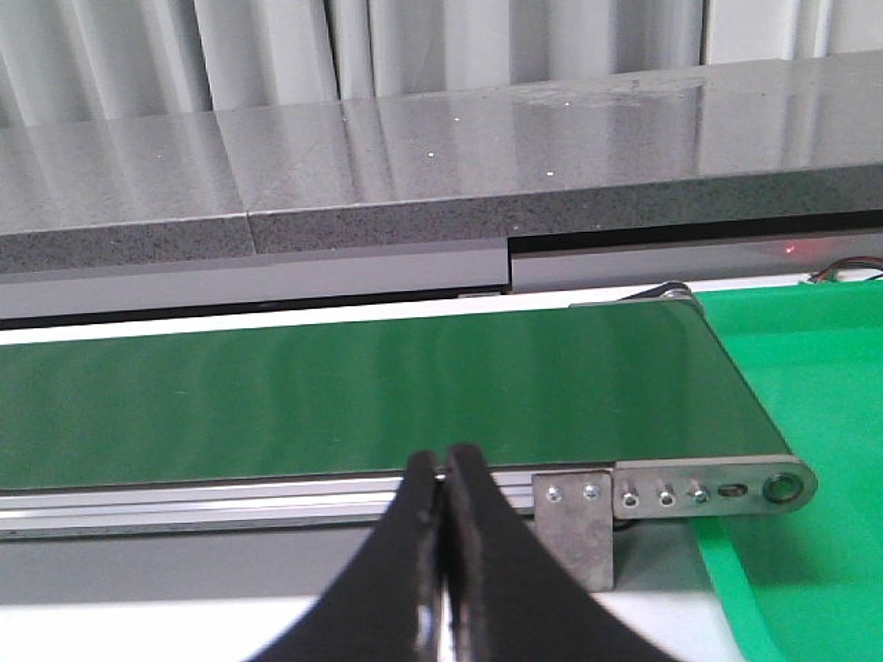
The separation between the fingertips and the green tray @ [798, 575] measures 268 millimeters.
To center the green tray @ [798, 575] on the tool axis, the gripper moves 160 millimeters right and 150 millimeters down.
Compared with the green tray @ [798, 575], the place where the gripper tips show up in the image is higher.
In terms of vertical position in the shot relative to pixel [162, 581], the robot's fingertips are further up.
